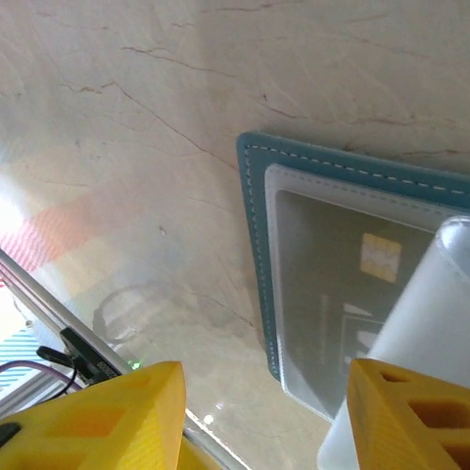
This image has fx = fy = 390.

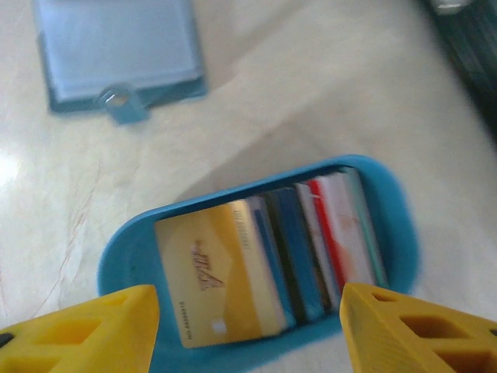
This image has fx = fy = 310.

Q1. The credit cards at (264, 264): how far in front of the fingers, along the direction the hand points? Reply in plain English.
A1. 8.2 cm forward.

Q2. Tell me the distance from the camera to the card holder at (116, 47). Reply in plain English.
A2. I'd say 20.5 cm.

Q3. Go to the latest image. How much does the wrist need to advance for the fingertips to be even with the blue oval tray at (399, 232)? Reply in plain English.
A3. Approximately 10.0 cm.

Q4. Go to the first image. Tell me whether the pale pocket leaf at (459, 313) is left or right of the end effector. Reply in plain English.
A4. That's right.

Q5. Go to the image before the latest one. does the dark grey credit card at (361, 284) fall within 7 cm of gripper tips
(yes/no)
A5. Yes.

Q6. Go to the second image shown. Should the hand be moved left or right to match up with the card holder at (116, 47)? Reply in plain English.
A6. I'm going with left.

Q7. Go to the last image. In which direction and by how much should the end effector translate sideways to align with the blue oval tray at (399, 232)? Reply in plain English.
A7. Close to 10.0 cm to the right.

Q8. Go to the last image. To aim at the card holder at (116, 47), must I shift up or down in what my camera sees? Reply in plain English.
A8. Shift up.

